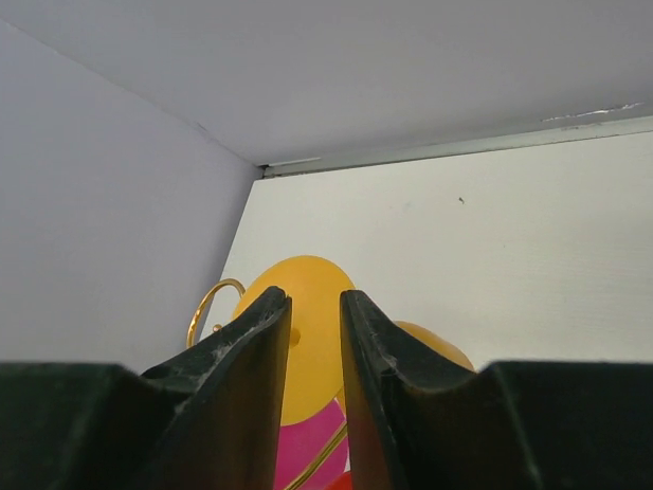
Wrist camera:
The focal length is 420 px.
**Question:** Find out if point (6, 87) is farther than 0.92 meters from the camera
(Y/N)
**Answer:** N

**Question:** Find out if point (316, 197) is farther than 0.4 meters from the camera
(Y/N)
**Answer:** Y

**Question:** Find out if point (397, 104) is farther than 0.9 meters from the camera
(Y/N)
**Answer:** N

**Question:** Find out if point (181, 115) is farther than 0.4 meters from the camera
(Y/N)
**Answer:** Y

**Question:** Find out if point (637, 49) is farther than 0.3 meters from the camera
(Y/N)
**Answer:** Y

**Question:** Find out if point (402, 253) is farther than 0.3 meters from the camera
(Y/N)
**Answer:** Y

**Question:** Under 2 meters from the camera, point (200, 235)? (Y/N)
**Answer:** Y

